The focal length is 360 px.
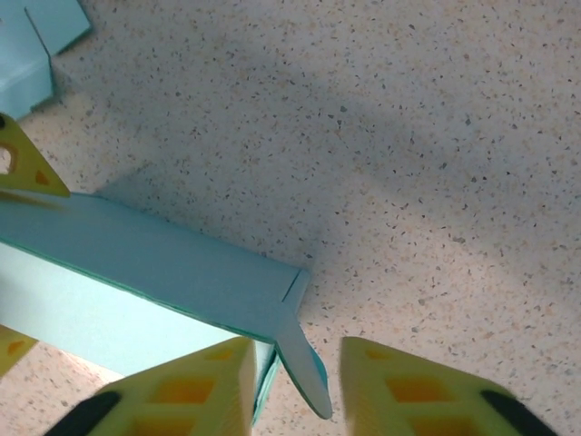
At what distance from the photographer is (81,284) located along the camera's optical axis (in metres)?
0.12

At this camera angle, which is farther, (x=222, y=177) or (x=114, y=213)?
(x=222, y=177)

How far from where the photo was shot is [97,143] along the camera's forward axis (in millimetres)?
238

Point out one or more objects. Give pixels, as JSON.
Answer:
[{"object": "box", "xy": [155, 263]}]

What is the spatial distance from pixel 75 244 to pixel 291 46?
0.589 ft

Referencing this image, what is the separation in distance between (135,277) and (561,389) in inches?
9.53

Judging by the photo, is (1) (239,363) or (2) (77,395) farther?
(2) (77,395)

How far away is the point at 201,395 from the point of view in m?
0.07

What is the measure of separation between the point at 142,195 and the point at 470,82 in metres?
0.22

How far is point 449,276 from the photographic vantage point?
21.6cm

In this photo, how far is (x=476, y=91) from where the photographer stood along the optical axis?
0.22 metres

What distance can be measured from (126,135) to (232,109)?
74 millimetres

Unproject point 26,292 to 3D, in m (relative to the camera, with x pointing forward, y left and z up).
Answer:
(0.123, 0.093, -0.025)

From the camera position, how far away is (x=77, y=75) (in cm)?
24.2

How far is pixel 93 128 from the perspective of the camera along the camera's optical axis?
0.24 metres

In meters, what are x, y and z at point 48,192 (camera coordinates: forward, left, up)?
(0.139, 0.096, 0.012)

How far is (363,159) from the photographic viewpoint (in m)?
0.22

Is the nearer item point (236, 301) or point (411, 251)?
point (236, 301)
